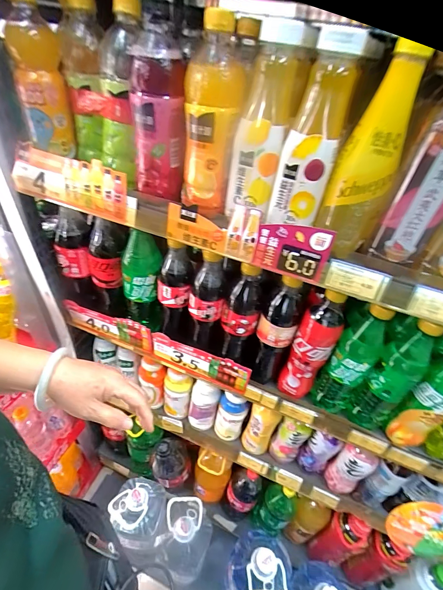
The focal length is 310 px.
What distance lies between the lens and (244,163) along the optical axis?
35.6cm

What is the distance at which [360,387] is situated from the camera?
492 mm

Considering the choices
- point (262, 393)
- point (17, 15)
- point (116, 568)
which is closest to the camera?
point (116, 568)

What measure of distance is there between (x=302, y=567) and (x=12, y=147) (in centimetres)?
119.5

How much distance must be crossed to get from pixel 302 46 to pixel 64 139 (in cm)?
35.6

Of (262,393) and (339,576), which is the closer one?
(262,393)

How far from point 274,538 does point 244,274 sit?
0.873 m

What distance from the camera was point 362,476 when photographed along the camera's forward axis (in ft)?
2.038

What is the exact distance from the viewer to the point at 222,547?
0.975m

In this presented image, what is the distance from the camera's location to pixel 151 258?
1.814 ft

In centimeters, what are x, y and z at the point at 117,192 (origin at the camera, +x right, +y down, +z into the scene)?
(-14.6, -14.4, 43.1)

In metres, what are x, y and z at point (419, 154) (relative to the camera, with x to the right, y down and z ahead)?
(0.184, -0.131, 0.286)

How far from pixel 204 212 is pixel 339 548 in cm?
90.0

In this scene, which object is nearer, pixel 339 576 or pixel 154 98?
pixel 154 98

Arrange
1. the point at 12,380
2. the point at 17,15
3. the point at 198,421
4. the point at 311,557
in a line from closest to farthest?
the point at 12,380
the point at 17,15
the point at 198,421
the point at 311,557

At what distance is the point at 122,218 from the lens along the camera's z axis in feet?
1.457

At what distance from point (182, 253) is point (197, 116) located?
0.208 meters

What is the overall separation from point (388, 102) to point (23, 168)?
19.31 inches

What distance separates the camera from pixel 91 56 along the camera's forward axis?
0.402m

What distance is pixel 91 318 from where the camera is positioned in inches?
25.16

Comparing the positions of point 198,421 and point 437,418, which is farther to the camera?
point 198,421

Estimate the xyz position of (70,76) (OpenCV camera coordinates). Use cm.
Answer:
(-20.7, -30.0, 42.0)

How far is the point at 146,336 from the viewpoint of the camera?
609mm
